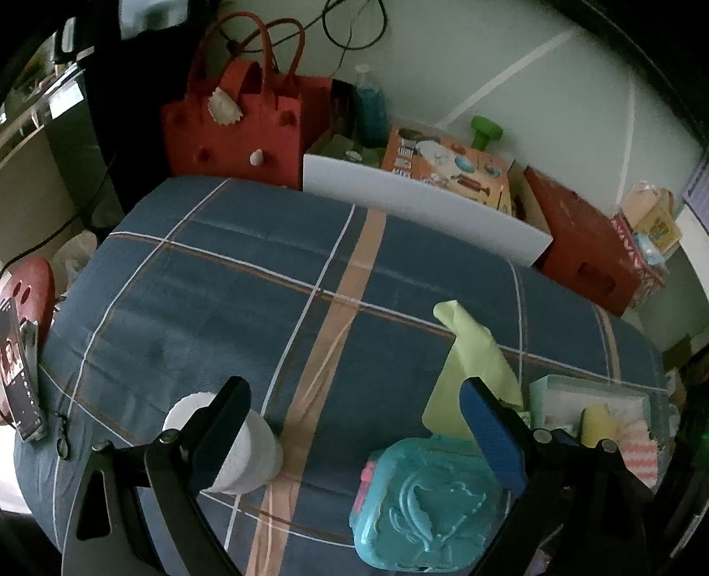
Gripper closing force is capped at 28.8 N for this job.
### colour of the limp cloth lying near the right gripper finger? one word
green

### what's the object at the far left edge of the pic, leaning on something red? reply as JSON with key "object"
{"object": "phone"}

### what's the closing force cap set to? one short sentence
The closing force is capped at 28.8 N.

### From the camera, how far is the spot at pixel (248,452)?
10.6 centimeters

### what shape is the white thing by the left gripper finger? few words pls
roughly cylindrical, like a roll

